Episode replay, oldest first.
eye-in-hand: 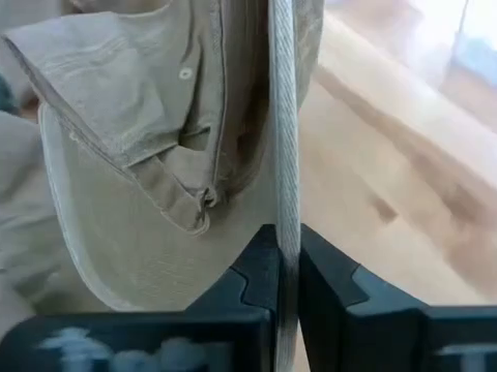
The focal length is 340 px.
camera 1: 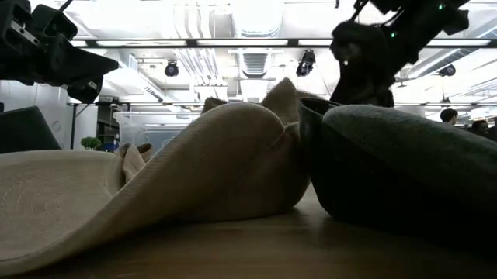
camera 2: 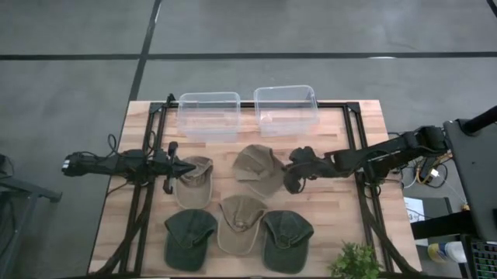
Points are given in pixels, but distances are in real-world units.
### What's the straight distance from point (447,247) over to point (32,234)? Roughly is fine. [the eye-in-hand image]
30 cm

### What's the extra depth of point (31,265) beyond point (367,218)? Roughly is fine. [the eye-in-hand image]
4 cm

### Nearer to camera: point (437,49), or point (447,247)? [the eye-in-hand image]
Point (447,247)

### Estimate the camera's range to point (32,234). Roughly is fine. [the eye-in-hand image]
27 cm

